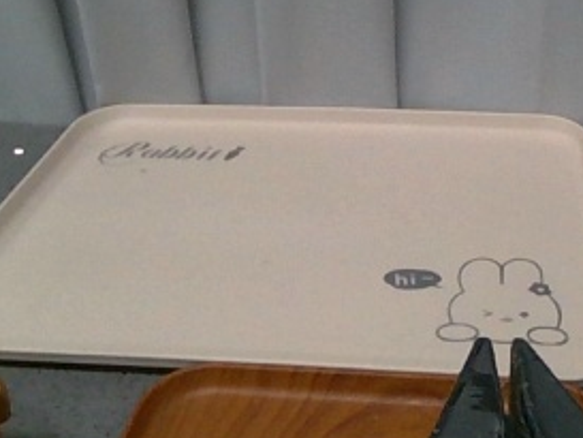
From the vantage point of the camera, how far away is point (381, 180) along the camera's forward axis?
0.56 m

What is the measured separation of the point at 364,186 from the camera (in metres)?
0.56

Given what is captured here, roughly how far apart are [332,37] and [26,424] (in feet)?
1.03

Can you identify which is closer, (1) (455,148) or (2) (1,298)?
(2) (1,298)

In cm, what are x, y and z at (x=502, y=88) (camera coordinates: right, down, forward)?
(15.0, -9.3, 58.9)

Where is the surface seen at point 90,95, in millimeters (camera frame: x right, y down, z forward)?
(-151, -96, 670)

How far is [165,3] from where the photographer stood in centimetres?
59.9

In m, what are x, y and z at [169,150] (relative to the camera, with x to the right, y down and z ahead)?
(-0.084, -0.049, 0.617)

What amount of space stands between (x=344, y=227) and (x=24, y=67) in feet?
0.96

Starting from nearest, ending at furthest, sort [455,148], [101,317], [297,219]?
[101,317] < [297,219] < [455,148]

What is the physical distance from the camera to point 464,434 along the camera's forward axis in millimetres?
80

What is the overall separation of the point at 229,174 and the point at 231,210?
4.1cm

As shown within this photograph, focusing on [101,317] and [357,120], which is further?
[357,120]

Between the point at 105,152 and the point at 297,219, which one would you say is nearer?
the point at 297,219

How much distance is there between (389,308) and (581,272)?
0.366 feet

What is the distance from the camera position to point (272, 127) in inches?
24.72

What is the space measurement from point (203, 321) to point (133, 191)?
0.14 meters

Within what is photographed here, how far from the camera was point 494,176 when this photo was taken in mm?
550

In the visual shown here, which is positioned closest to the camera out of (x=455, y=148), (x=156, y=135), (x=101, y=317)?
(x=101, y=317)

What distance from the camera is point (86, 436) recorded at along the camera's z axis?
1.361ft

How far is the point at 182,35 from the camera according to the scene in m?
0.62

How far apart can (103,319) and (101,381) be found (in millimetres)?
46

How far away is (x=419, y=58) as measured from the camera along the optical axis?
59.6 centimetres
